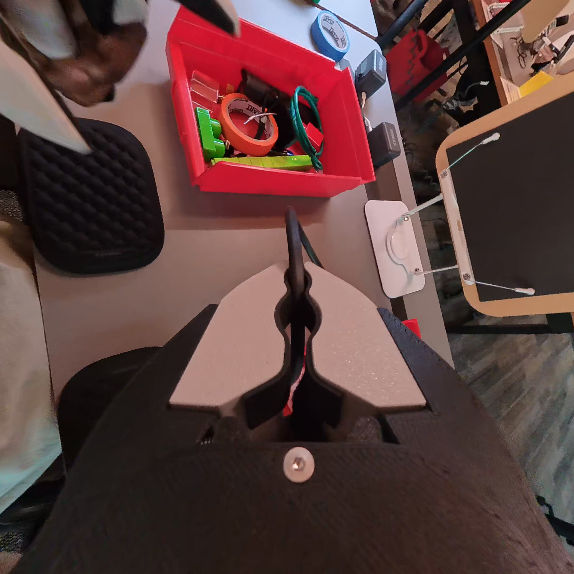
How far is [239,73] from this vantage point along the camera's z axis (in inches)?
16.65

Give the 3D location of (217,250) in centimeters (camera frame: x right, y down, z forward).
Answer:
(-10.1, -5.6, 40.0)

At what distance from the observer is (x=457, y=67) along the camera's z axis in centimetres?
255.3

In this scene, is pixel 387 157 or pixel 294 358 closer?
pixel 294 358

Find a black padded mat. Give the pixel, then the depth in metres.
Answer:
(90,196), 0.312 metres

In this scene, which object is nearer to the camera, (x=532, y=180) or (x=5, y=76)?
(x=5, y=76)

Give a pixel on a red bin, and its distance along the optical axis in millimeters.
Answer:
[273,182], 397 millimeters

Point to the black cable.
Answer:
[295,238]

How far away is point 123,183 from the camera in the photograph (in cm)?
33.1

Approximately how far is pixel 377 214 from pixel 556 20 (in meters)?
2.039

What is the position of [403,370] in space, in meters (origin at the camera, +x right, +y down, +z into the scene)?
(0.032, 0.023, 0.072)

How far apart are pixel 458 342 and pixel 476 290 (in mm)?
1840

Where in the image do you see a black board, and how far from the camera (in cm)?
(538, 186), 39.1 cm

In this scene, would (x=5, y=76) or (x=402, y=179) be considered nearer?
(x=5, y=76)

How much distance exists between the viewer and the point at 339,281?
4.29 inches

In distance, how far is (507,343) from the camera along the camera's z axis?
239.9 centimetres

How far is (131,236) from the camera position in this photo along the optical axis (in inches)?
12.95

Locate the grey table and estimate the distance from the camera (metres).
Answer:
[204,265], 0.388 metres

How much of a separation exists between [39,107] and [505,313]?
1.907 feet

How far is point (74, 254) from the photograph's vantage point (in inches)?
11.81

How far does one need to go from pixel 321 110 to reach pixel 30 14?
19.48 inches

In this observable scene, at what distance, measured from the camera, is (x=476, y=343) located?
211.0 cm
